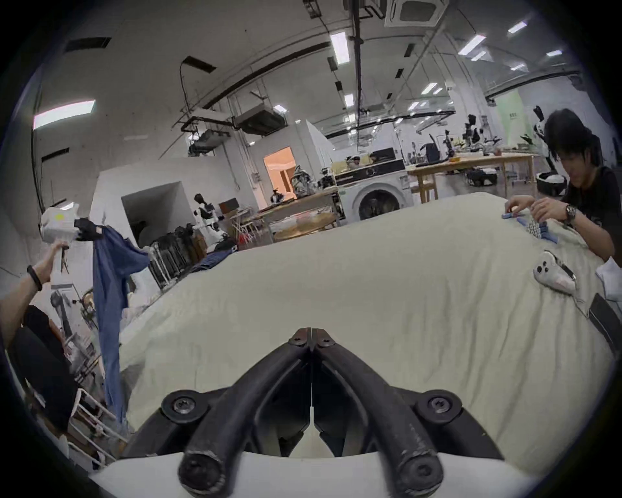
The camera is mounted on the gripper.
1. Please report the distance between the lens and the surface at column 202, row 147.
190.3 in
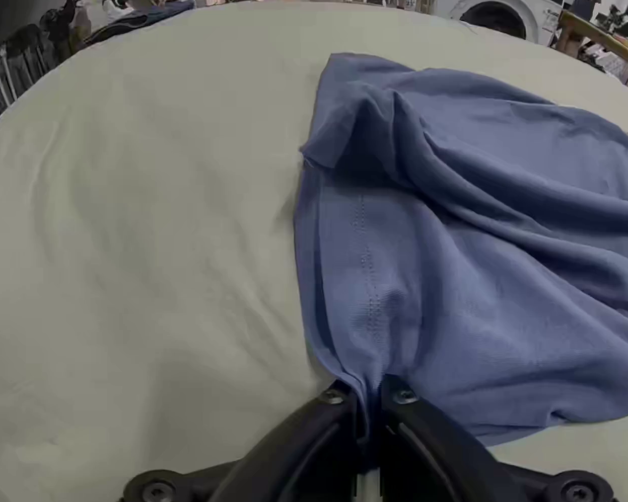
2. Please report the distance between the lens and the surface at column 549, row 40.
30.6 in
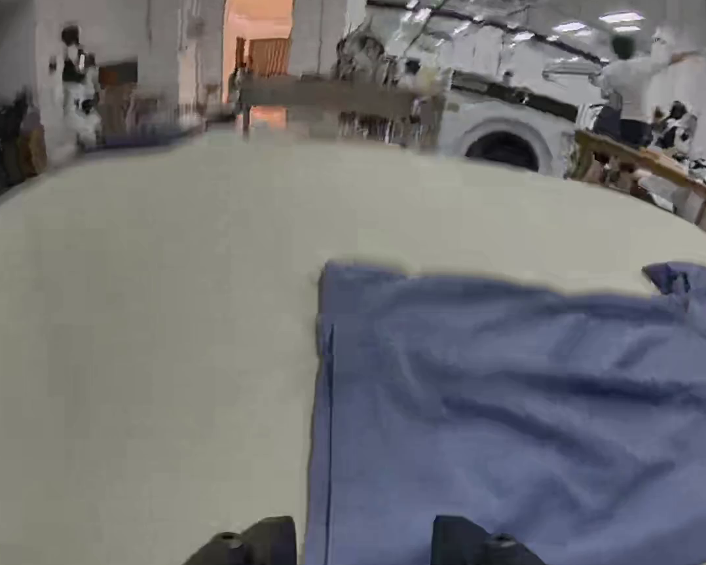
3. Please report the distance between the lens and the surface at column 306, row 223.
17.5 in
